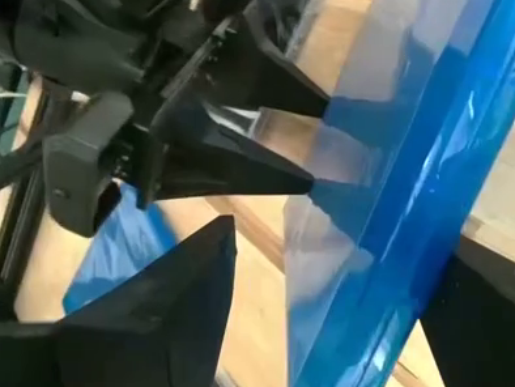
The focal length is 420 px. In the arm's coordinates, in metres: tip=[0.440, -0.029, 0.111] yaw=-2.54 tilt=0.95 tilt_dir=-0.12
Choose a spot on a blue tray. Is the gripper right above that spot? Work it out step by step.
Blue tray: at (482, 13)
Going straight down, the gripper lands at: (489, 236)
Gap right in the image: about 0.049 m
Gap up in the image: about 0.036 m
Image right, in the arm's axes = (cos(yaw), sin(yaw)) = (cos(-2.54), sin(-2.54)) = (-0.824, -0.566)
Image up, in the arm's axes = (-sin(yaw), cos(yaw)) = (0.566, -0.824)
Move = gap right * image right + gap up * image up = 0.049 * (-0.824, -0.566) + 0.036 * (0.566, -0.824) = (-0.020, -0.057) m
Goal = tip + move = (0.440, -0.029) + (-0.020, -0.057) = (0.420, -0.086) m
Distance to move = sqrt((-0.020)^2 + (-0.057)^2) = 0.060 m
Lined up (within 0.02 m)? 0.060 >= 0.02, so no
